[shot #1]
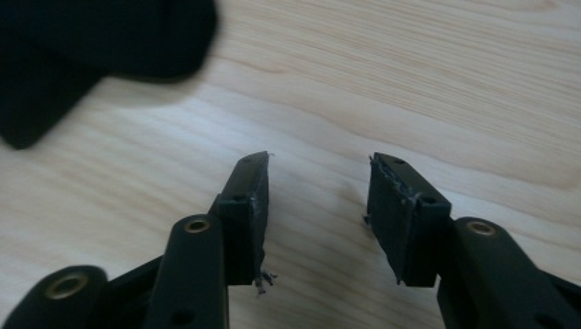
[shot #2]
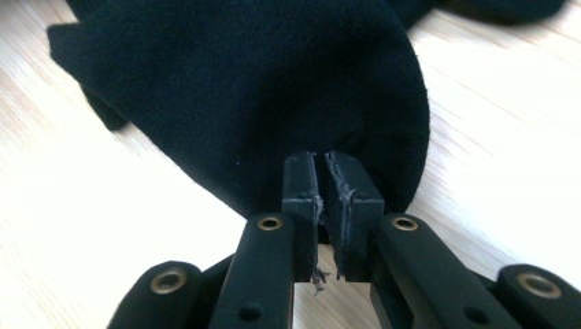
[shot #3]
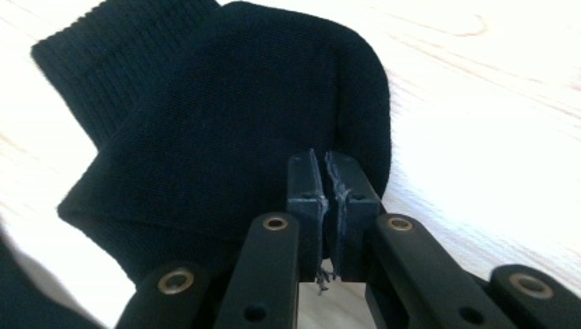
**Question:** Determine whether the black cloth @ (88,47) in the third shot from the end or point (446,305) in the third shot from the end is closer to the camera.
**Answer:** Point (446,305) in the third shot from the end.

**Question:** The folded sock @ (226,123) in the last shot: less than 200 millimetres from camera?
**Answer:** Yes.

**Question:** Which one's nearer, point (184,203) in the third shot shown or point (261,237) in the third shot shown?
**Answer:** Point (261,237) in the third shot shown.

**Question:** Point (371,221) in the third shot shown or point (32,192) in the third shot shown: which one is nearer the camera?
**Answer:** Point (371,221) in the third shot shown.

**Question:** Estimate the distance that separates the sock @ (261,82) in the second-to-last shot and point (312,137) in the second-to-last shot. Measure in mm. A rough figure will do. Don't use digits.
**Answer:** Thirty millimetres.

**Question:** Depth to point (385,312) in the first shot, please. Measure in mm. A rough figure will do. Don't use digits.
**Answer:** One hundred millimetres.

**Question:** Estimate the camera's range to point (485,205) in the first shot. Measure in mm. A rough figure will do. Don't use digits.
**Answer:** One hundred fifteen millimetres.

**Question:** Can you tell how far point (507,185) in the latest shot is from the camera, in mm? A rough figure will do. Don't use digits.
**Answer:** One hundred thirteen millimetres.

